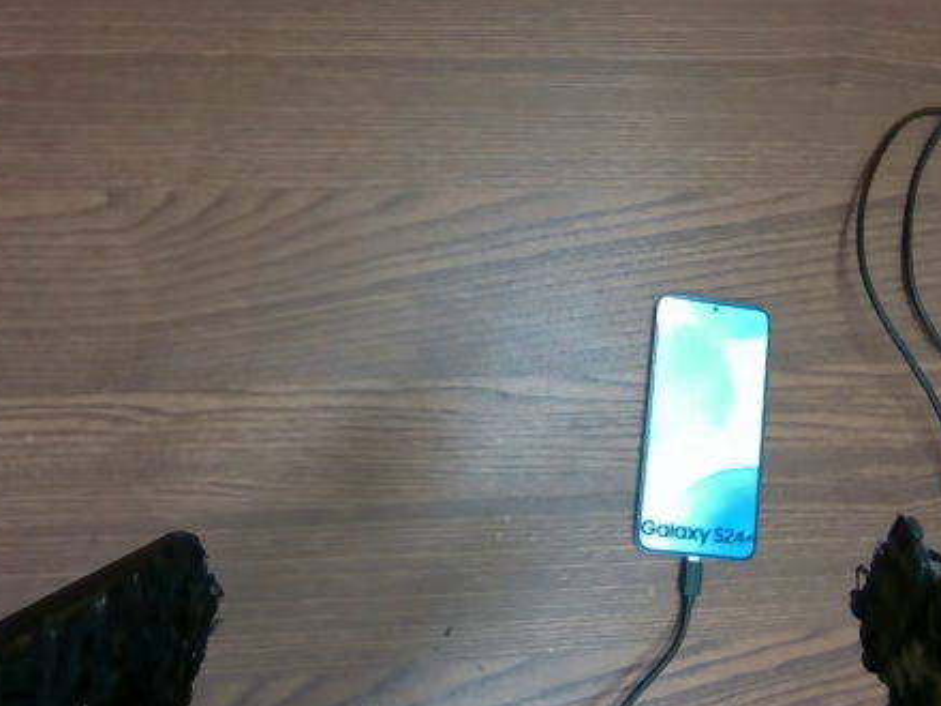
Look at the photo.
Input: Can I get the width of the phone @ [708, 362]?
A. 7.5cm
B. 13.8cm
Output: A
